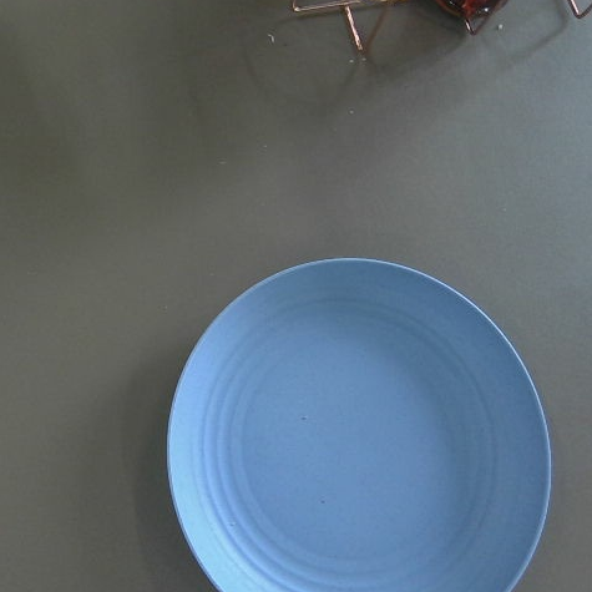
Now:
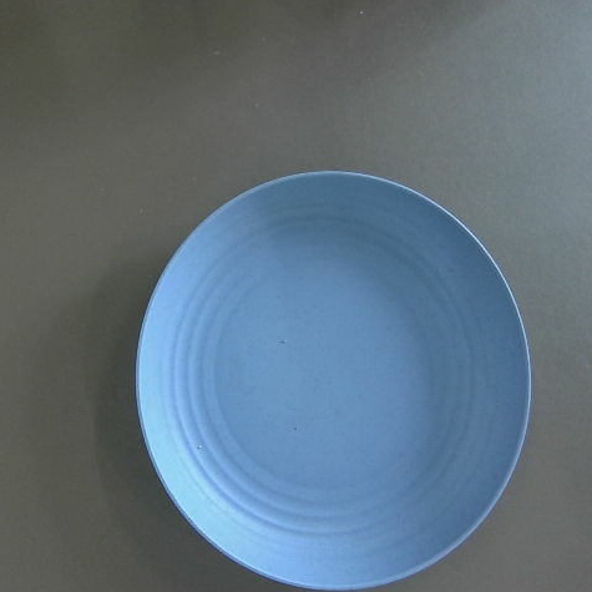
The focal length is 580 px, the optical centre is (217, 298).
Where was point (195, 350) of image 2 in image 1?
[222, 432]
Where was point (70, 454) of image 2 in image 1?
[114, 536]
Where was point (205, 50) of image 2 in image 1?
[214, 161]
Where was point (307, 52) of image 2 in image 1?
[306, 153]
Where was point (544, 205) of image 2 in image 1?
[547, 267]
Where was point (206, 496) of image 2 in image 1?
[240, 572]
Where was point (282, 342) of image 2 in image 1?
[303, 418]
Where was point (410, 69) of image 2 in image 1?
[403, 156]
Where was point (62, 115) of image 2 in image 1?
[94, 230]
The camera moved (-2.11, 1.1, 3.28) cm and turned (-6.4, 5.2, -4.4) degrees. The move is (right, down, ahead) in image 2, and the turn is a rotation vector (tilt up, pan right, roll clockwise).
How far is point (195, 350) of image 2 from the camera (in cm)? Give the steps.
Match in image 1: (222, 432)
Lens distortion: small
Corrected for the turn = (222, 432) rotated by (6.4, -5.2, 4.4) degrees = (162, 364)
Disparity in x = 162 - 195 = -33 px
Pixels from centre = 162 - 217 = -55 px
Depth = (focal length * move right - pixels from centre * move ahead) / disparity = (580 * (-2.11) - (-55) * 3.28) / (-33) = (-1223.8 - (-180.4)) / (-33) = -1043.4 / (-33) = 31.6 cm
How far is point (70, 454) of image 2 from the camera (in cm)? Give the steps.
Match in image 1: (114, 536)
Lens distortion: small
Corrected for the turn = (114, 536) rotated by (6.4, -5.2, 4.4) degrees = (48, 457)
Disparity in x = 48 - 70 = -22 px
Pixels from centre = 48 - 217 = -169 px
Depth = (focal length * move right - pixels from centre * move ahead) / disparity = (580 * (-2.11) - (-169) * 3.28) / (-22) = (-1223.8 - (-554.32)) / (-22) = -669.48 / (-22) = 30.4 cm
